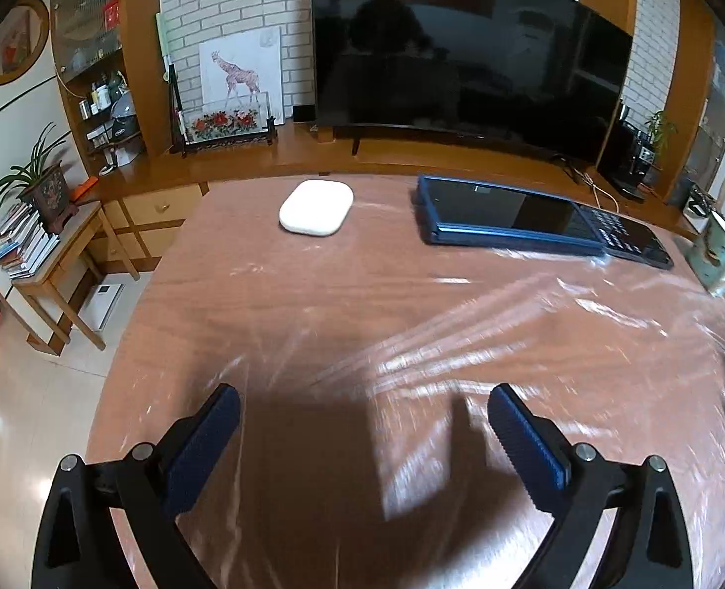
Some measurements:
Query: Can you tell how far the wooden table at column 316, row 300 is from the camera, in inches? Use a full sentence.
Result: The wooden table at column 316, row 300 is at a depth of 6.6 inches.
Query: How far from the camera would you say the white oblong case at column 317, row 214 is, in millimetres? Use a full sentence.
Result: The z-distance from the camera to the white oblong case at column 317, row 214 is 199 millimetres.
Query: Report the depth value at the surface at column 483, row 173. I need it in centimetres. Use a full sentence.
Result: In this image, the depth of the surface at column 483, row 173 is roughly 92.4 centimetres.
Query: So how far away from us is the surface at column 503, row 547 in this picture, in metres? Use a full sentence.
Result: The distance from the camera to the surface at column 503, row 547 is 0.084 metres.
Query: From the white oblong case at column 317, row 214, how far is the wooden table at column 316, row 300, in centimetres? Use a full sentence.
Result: Measured in 3D, the distance from the white oblong case at column 317, row 214 to the wooden table at column 316, row 300 is 6.5 centimetres.
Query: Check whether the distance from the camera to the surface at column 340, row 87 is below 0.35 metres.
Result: nope
